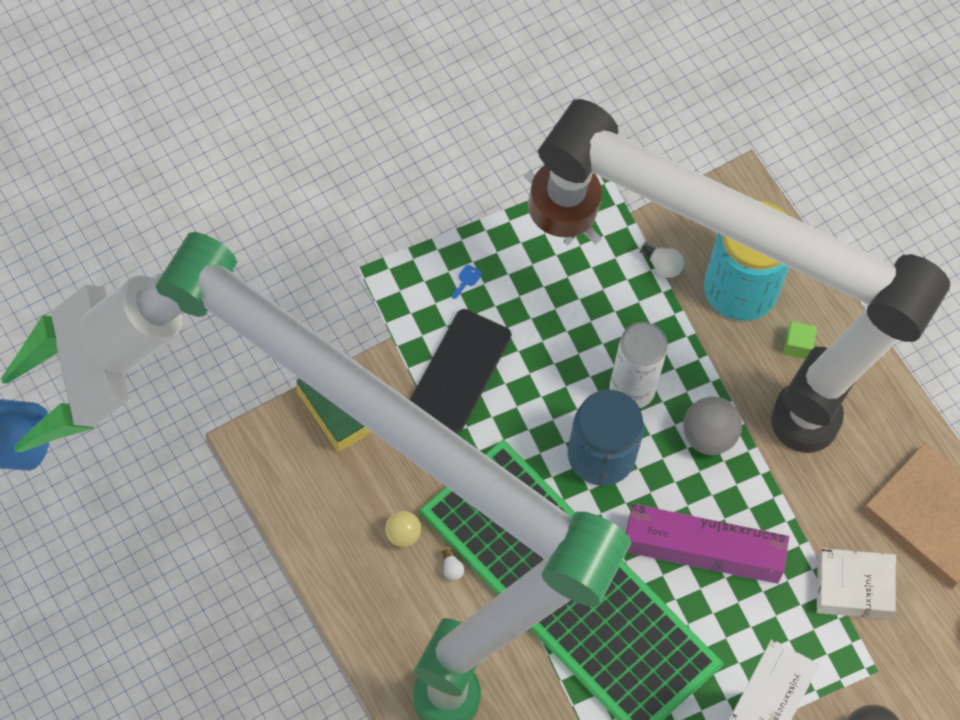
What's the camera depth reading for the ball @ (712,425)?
2.78 m or so.
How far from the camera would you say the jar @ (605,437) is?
The jar @ (605,437) sits about 2.72 m away.
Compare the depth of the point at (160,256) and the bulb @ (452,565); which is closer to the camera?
The bulb @ (452,565), by the look of it.
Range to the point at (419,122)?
Somewhere near 3.74 m.
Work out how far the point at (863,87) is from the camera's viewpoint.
I'd say 3.80 m.
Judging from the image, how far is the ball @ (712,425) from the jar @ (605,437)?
It's about 0.14 m.
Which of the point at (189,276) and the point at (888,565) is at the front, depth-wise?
The point at (189,276).
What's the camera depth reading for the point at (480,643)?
It's about 2.40 m away.
